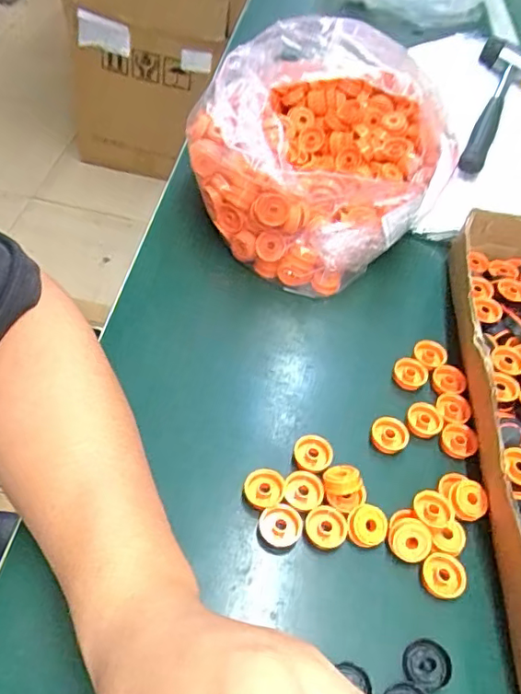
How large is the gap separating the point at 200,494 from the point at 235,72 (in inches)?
13.72

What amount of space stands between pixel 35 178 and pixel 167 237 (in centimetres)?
172.0

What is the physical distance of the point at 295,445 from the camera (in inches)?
15.04

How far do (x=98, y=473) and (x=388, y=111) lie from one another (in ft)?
1.476

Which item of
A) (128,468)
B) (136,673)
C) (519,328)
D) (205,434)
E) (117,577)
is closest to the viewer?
(136,673)

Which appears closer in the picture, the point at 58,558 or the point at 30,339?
the point at 58,558

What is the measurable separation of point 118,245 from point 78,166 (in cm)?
39.9

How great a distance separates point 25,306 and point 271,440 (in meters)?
0.183

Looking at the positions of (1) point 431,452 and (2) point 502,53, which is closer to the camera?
(1) point 431,452

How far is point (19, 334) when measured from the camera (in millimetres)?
321

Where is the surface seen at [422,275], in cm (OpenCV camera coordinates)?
(14.9, -6.6, 50.9)

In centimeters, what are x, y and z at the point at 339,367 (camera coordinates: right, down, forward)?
(6.2, 1.6, 43.2)

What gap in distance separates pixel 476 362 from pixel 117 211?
150.1 centimetres

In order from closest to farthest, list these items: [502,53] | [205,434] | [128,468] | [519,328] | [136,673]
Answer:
[136,673] < [128,468] < [205,434] < [519,328] < [502,53]

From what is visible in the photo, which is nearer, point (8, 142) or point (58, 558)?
point (58, 558)

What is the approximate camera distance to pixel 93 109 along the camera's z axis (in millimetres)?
1873

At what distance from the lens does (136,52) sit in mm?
1619

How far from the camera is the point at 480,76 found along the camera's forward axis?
670 mm

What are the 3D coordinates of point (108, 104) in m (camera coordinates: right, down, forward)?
(-0.504, -0.802, 1.818)

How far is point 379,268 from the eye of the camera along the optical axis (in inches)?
20.05

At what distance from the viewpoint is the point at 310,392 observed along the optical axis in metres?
0.415

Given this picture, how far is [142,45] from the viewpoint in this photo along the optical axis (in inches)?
61.83

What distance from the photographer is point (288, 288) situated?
0.480m
